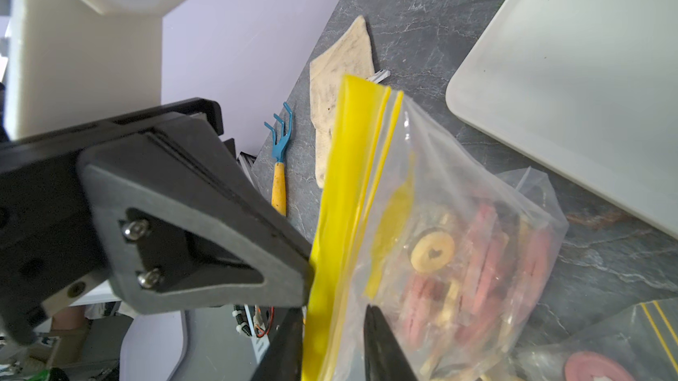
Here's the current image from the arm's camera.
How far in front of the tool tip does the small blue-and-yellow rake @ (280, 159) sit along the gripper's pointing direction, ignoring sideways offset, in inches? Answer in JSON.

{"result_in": 16}

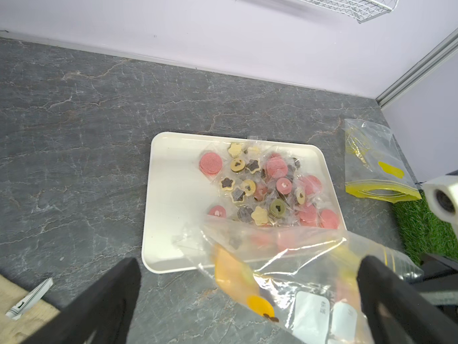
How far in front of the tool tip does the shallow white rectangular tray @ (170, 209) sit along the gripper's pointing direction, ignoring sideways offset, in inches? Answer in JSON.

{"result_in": 9}

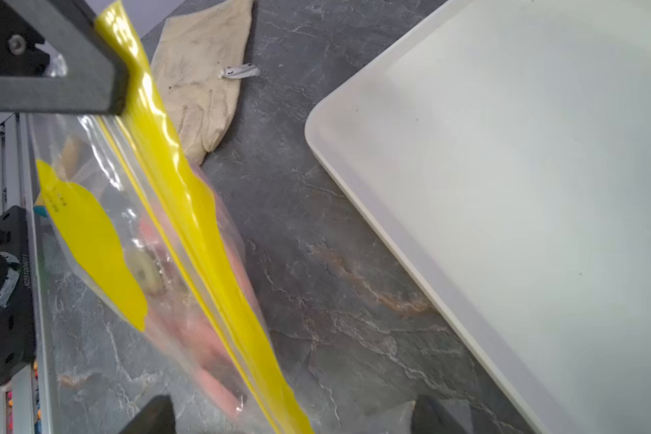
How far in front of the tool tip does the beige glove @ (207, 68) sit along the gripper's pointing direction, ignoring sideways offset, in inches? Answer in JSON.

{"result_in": 14}

